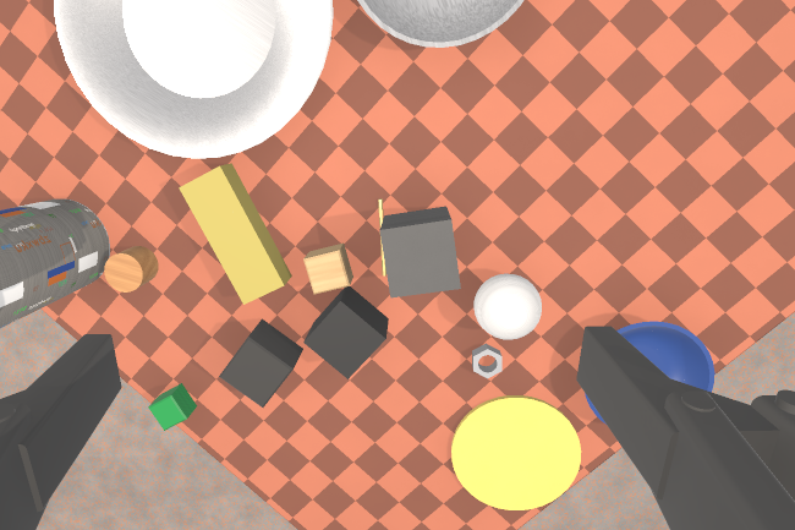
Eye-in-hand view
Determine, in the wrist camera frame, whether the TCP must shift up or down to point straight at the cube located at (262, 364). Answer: down
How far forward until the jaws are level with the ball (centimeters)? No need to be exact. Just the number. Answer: 21
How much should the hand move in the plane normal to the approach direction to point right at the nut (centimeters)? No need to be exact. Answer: right by 10; down by 15
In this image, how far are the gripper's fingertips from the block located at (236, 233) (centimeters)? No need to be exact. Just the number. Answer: 27
